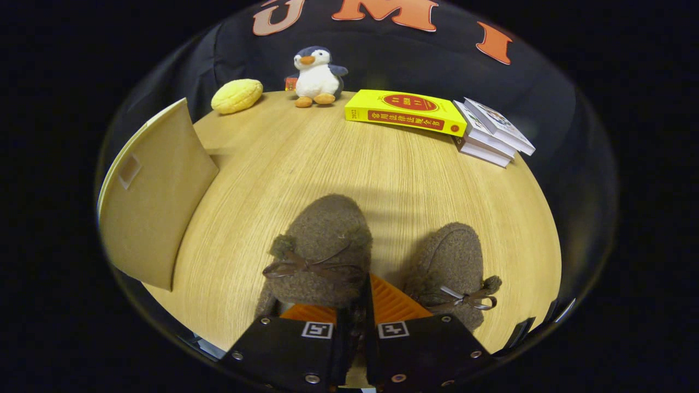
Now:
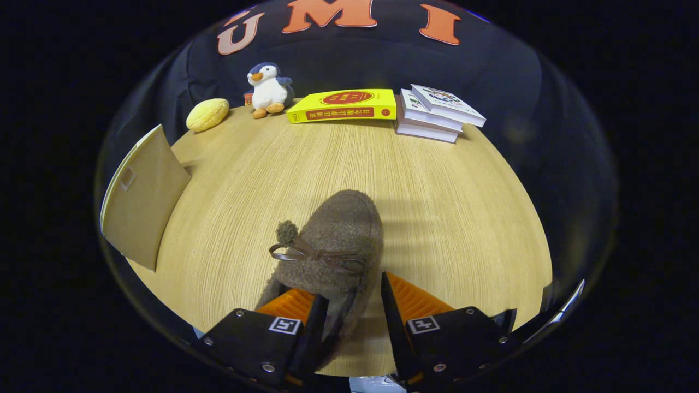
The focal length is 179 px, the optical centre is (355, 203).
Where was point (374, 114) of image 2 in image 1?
[443, 128]
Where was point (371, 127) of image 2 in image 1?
[435, 140]
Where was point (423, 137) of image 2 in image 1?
[481, 158]
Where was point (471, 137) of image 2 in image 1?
[517, 163]
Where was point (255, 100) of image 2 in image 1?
[300, 86]
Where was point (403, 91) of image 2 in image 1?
[458, 105]
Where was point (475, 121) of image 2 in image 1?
[526, 149]
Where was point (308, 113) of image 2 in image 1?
[370, 113]
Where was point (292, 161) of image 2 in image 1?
[363, 169]
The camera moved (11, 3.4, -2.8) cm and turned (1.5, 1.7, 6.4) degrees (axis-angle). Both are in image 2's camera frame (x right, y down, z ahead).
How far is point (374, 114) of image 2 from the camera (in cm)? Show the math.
Match in image 1: (443, 128)
Lens distortion: too large to triangulate
Depth ≈ 34.8 cm
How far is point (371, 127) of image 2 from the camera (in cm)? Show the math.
Match in image 1: (435, 140)
Lens distortion: too large to triangulate
Depth ≈ 37.7 cm
